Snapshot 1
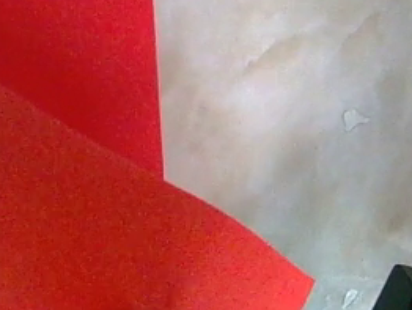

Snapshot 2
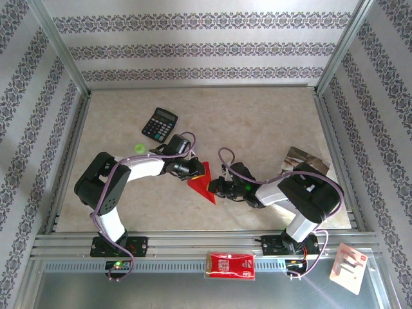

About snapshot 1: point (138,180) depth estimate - 9 cm
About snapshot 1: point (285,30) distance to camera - 14 cm
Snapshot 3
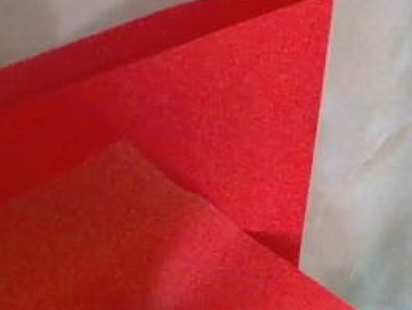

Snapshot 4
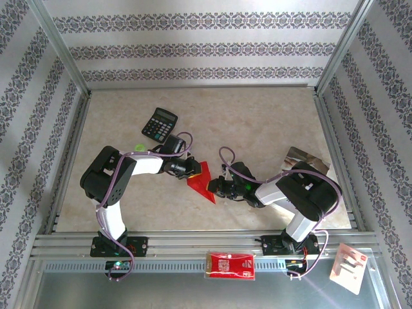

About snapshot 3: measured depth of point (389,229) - 17 cm
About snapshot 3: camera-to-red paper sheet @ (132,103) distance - 8 cm
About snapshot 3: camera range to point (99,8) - 7 cm
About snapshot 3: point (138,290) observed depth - 9 cm
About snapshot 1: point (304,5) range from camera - 15 cm
